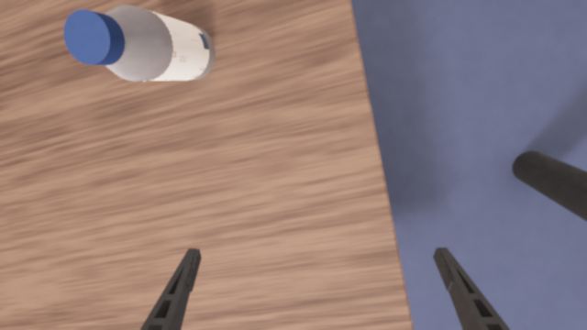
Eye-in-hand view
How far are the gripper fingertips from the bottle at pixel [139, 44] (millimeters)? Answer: Measured at the fingertips, my distance to the bottle at pixel [139, 44] is 171mm.
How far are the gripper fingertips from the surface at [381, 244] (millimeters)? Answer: Measured at the fingertips, my distance to the surface at [381, 244] is 203mm.
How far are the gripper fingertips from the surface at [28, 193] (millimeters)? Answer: Measured at the fingertips, my distance to the surface at [28, 193] is 403mm.
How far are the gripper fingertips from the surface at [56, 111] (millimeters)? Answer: Measured at the fingertips, my distance to the surface at [56, 111] is 350mm.
